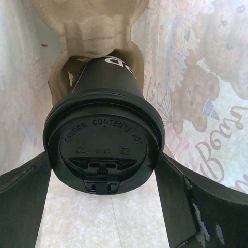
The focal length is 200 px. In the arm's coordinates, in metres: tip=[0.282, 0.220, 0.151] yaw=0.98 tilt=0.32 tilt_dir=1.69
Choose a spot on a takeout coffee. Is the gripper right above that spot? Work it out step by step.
Takeout coffee: at (104, 147)
Where the gripper would land: (102, 152)
Gap right in the image ≈ -0.002 m
Gap up in the image ≈ 0.019 m
Image right, in the arm's axes = (cos(yaw), sin(yaw)) = (cos(0.98), sin(0.98)) = (0.557, 0.830)
Image up, in the arm's axes = (-sin(yaw), cos(yaw)) = (-0.830, 0.557)
Move = gap right · image right + gap up · image up = -0.002 · (0.557, 0.830) + 0.019 · (-0.830, 0.557) = (-0.017, 0.009) m
Goal = tip + move = (0.282, 0.220) + (-0.017, 0.009) = (0.265, 0.229) m
Distance to move = √((-0.017)² + 0.009²) = 0.019 m
Lined up (within 0.02 m)? 0.019 < 0.02, so yes
